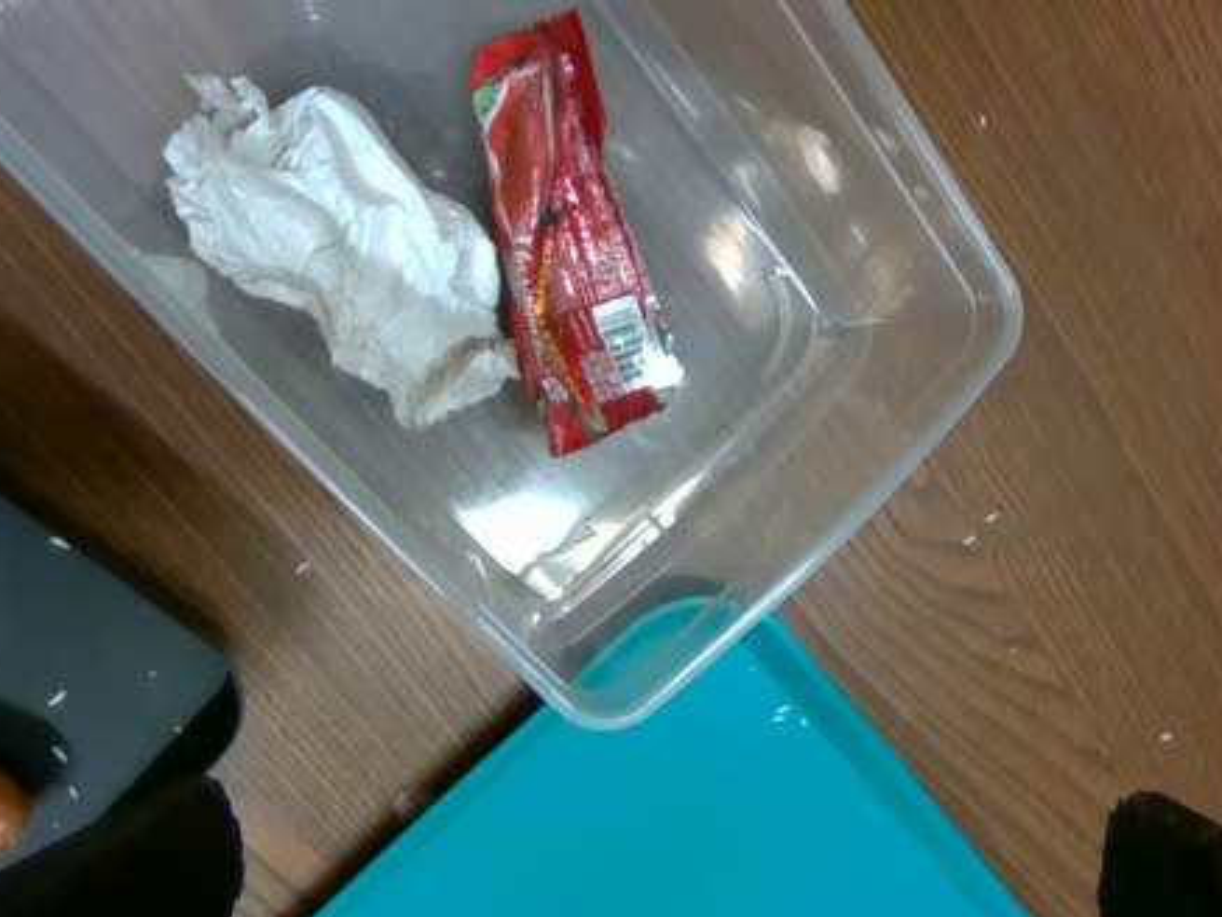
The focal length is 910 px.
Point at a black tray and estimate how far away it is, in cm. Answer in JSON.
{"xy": [65, 630], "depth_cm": 29.7}
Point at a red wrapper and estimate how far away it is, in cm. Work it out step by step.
Pixel: (599, 367)
Endpoints: (503, 251), (621, 217)
Size in pixels = √((621 − 503)² + (251 − 217)²) = 123 px
Physical size ≈ 4.2 cm
Depth = focal length × physical size ÷ size in pixels = 910 × 4.2 ÷ 123 = 31.1 cm
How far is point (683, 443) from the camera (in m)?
0.355
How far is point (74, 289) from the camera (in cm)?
28.8
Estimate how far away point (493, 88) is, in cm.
29.1
